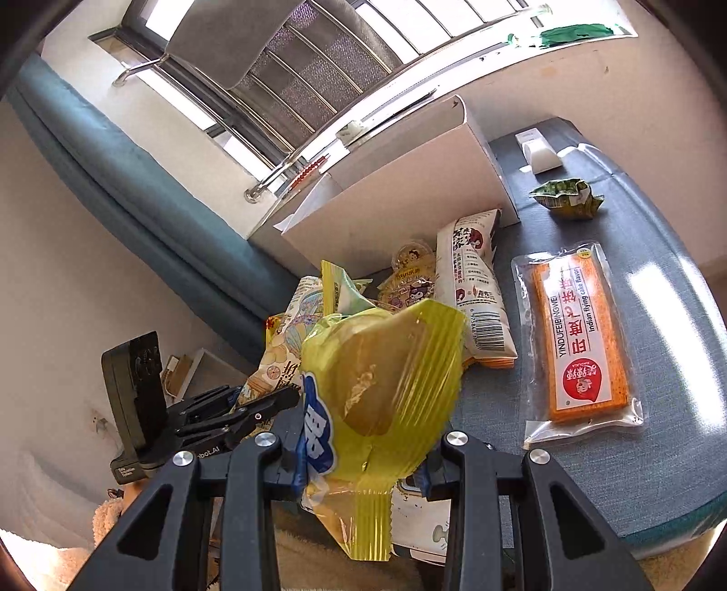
line length the surface at 537,378 to the surface at 277,262:
82.4 cm
line length the surface at 498,477 to the surface at 413,425:
3.2 cm
line length the surface at 513,192 to the surface at 516,383:
24.4 cm
the surface at 516,383/the surface at 498,477 closer to camera:
The surface at 498,477
